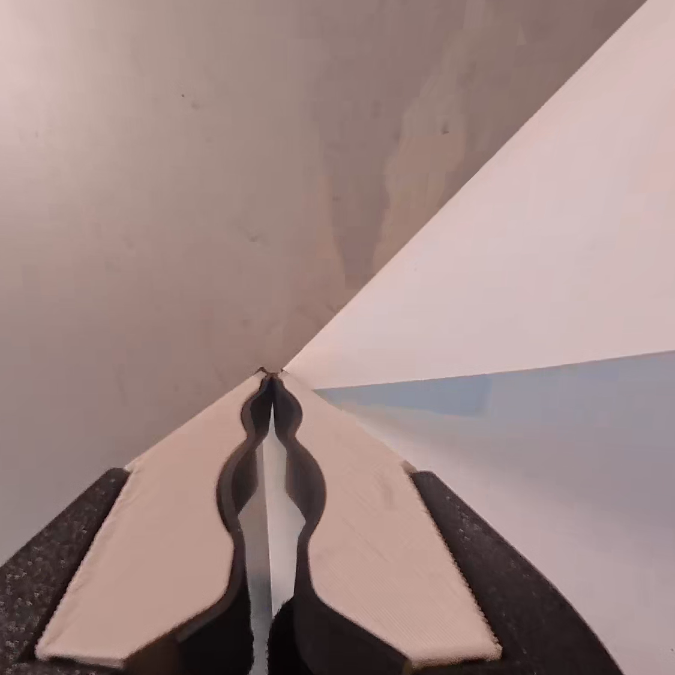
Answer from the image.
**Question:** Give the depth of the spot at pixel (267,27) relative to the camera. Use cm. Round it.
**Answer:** Roughly 16 cm from the viewpoint.

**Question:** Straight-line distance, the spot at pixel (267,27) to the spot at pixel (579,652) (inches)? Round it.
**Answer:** Looks like 7 in.

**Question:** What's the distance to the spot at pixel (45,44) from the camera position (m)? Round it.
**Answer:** Estimated at 0.15 m.

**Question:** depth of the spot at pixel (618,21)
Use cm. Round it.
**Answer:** Looks like 17 cm.

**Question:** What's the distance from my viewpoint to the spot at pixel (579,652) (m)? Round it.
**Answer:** 0.06 m.

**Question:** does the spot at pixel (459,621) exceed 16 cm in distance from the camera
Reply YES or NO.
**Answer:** NO

